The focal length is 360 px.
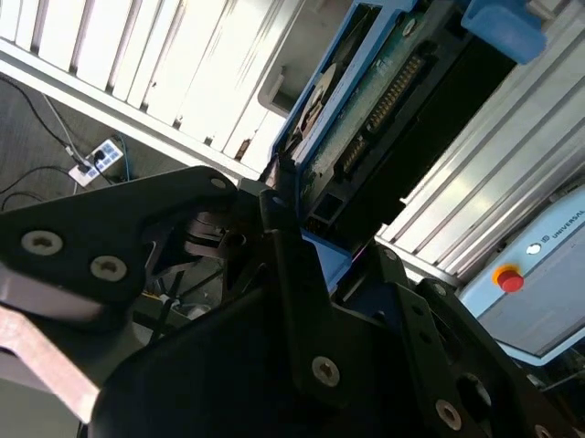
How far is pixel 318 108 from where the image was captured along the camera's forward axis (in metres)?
0.17

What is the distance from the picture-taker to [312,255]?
9.5 cm

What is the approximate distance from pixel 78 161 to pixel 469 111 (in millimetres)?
1504

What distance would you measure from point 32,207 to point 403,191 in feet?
0.34

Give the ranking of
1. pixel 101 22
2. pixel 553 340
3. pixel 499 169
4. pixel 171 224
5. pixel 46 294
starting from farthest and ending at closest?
pixel 553 340, pixel 499 169, pixel 101 22, pixel 171 224, pixel 46 294

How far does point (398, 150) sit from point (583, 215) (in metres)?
0.45

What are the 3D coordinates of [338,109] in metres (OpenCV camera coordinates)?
(0.019, -0.042, 0.142)

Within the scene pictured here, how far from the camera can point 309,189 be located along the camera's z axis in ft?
0.45

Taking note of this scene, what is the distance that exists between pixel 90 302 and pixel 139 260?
0.01 metres

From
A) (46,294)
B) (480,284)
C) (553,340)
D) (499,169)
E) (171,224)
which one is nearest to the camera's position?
(46,294)

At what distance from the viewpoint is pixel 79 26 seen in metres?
0.37

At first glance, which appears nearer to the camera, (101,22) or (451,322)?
(451,322)

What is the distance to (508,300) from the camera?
0.52 m

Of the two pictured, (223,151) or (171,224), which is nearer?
(171,224)

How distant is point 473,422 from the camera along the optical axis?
0.230 feet

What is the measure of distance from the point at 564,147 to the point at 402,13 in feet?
1.39

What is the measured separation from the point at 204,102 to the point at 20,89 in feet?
3.96

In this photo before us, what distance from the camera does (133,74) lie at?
394 mm

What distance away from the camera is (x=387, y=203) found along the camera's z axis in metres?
0.12

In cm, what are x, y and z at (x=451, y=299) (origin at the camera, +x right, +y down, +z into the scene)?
(5.2, 2.7, 11.7)

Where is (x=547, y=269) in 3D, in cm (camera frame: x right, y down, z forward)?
(34.7, 7.1, 48.4)

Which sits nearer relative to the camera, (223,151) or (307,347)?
(307,347)

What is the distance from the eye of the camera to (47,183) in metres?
1.42
